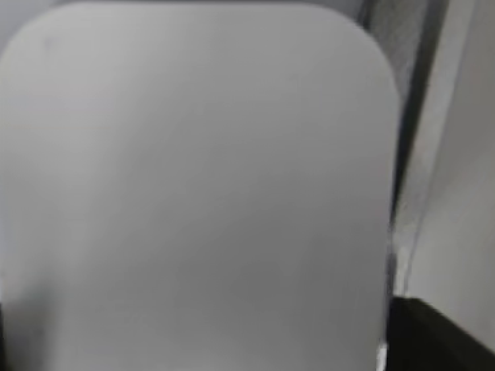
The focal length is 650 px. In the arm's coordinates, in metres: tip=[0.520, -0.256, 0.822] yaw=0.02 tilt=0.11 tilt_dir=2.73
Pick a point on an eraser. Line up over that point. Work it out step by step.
Eraser: pixel (194, 259)
Where the gripper would land: (197, 343)
Offset right in the picture ≈ 0.000 m
Offset up in the picture ≈ 0.025 m
Picture right, in the arm's axes = (cos(yaw), sin(yaw)) = (cos(0.02), sin(0.02)) = (1.000, 0.020)
Picture up, in the arm's axes = (-sin(yaw), cos(yaw)) = (-0.020, 1.000)
Move = offset right * picture right + offset up * picture up = 0.000 * (1.000, 0.020) + 0.025 * (-0.020, 1.000) = (-0.001, 0.025) m
Goal = tip + move = (0.520, -0.256) + (-0.001, 0.025) = (0.519, -0.231) m
Length of the move = sqrt((-0.001)^2 + 0.025^2) = 0.025 m
Lined up before moving (within 0.02 m)? 0.025 >= 0.02, so no
